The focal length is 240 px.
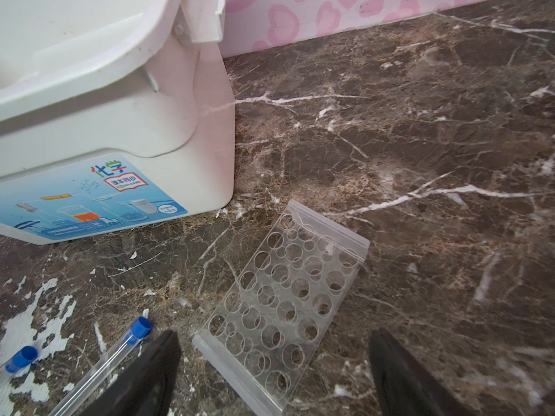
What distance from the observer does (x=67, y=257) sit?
0.289 meters

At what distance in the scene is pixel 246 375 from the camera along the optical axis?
7.16 inches

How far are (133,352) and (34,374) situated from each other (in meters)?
0.109

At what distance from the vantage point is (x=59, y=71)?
0.380 ft

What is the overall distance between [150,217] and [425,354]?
27.2 cm

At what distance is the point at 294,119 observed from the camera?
0.313 m

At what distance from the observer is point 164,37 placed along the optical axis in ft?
0.395

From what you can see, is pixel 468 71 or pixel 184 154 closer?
pixel 184 154

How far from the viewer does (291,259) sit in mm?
219

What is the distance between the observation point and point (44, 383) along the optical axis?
0.222 meters

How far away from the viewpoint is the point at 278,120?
0.319 m

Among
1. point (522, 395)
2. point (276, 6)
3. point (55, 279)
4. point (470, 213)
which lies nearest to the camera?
point (522, 395)

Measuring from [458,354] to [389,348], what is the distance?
13.5 centimetres

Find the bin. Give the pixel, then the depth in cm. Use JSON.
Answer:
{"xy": [80, 133], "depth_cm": 15.0}

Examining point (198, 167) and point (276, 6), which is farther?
point (276, 6)

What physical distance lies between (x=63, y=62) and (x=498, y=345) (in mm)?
525

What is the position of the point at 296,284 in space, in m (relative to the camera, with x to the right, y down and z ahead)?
(0.016, 0.062, 0.208)

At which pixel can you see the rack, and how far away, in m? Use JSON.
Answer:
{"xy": [284, 299], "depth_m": 0.205}

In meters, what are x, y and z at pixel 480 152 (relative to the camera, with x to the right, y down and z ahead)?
(0.197, -0.051, 0.236)
